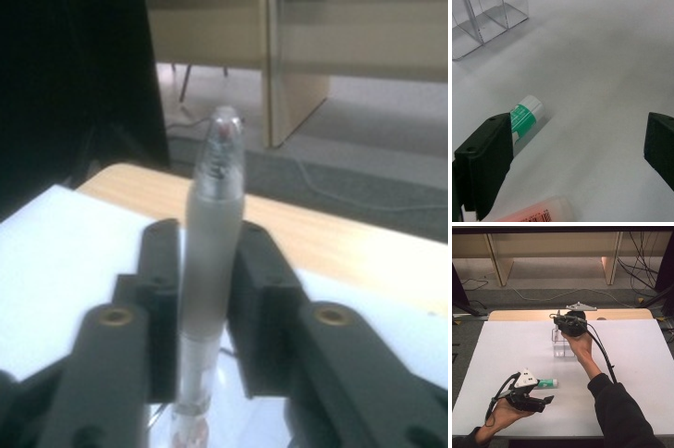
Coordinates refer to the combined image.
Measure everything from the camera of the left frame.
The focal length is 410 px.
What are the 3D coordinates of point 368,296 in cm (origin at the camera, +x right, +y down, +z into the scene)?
(10.2, 5.2, 31.0)

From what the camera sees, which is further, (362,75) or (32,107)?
(362,75)

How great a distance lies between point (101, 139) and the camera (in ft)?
4.710

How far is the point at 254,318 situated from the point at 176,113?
2218 millimetres

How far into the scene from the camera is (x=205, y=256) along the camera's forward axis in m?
0.087

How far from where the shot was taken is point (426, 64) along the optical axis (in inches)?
54.13

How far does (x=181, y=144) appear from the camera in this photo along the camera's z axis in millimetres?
1896

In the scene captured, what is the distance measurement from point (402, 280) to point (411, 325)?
0.211 feet

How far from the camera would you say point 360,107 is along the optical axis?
6.750 ft

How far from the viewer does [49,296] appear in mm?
329

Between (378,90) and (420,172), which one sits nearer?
(420,172)

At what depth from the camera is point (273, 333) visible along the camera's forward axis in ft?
0.255

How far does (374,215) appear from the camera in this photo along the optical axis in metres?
1.437

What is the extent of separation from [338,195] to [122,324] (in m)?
1.539

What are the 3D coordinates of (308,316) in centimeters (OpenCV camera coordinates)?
(1.4, 1.6, 7.2)

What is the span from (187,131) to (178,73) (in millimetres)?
710

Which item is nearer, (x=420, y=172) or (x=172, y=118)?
(x=420, y=172)
